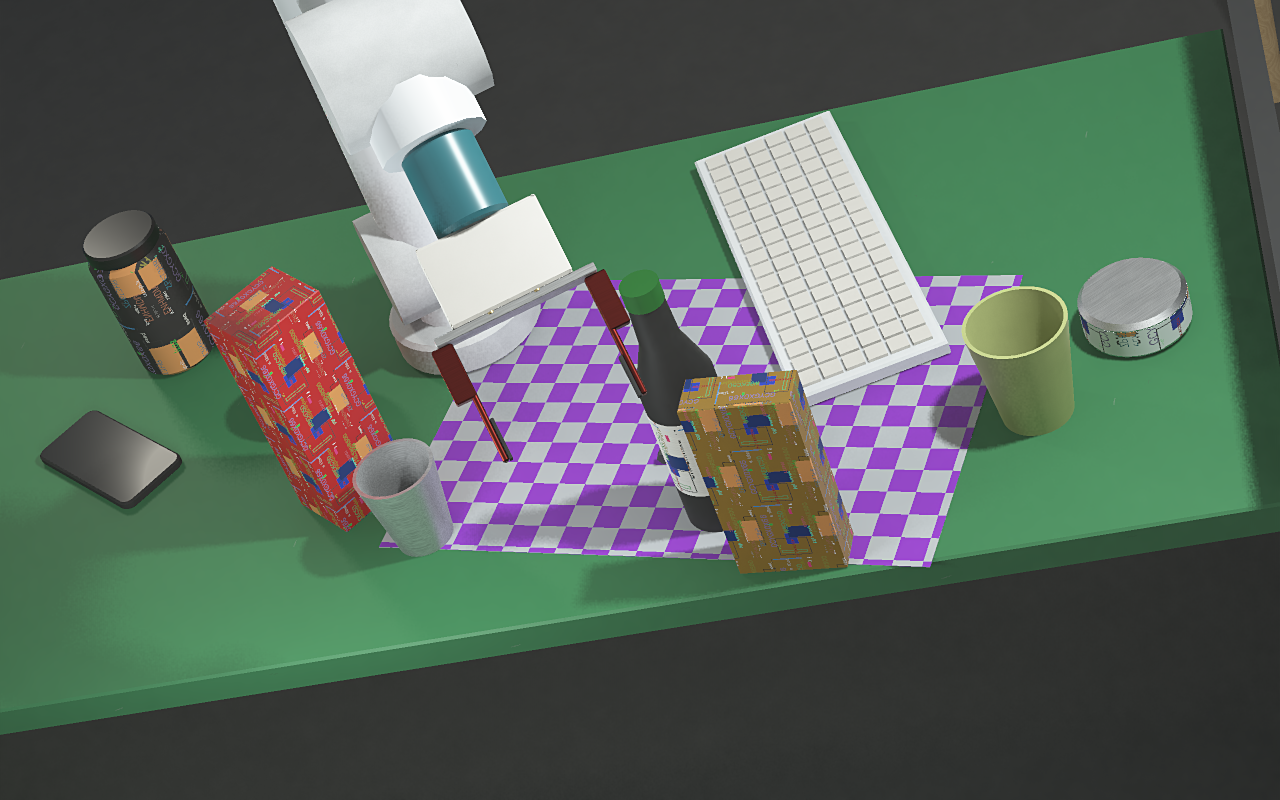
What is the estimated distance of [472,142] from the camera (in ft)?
5.708

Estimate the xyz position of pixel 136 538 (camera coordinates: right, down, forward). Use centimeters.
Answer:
(-42.8, 11.8, 222.3)

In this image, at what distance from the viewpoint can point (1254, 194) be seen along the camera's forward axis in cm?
306.0

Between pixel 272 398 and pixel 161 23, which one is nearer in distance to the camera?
pixel 272 398

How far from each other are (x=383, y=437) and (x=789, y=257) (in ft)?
1.231

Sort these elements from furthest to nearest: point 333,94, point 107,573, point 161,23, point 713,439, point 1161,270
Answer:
1. point 161,23
2. point 107,573
3. point 1161,270
4. point 713,439
5. point 333,94

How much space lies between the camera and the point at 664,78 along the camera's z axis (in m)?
3.600

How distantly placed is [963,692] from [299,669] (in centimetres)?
83.4

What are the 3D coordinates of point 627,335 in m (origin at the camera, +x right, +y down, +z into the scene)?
(-0.011, -0.055, 2.227)

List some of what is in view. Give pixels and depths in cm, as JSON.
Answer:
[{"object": "keyboard", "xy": [820, 259], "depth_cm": 220.2}, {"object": "can", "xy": [1135, 307], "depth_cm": 201.2}]

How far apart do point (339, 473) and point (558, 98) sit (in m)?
1.600

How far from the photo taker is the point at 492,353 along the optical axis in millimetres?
2243

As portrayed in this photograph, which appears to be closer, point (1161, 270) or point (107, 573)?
point (1161, 270)

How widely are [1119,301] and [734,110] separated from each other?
1525 mm

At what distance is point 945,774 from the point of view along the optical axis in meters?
2.567

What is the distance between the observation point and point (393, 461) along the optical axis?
209.9cm

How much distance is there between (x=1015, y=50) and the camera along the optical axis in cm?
340.7

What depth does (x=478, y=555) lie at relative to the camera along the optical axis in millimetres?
2080
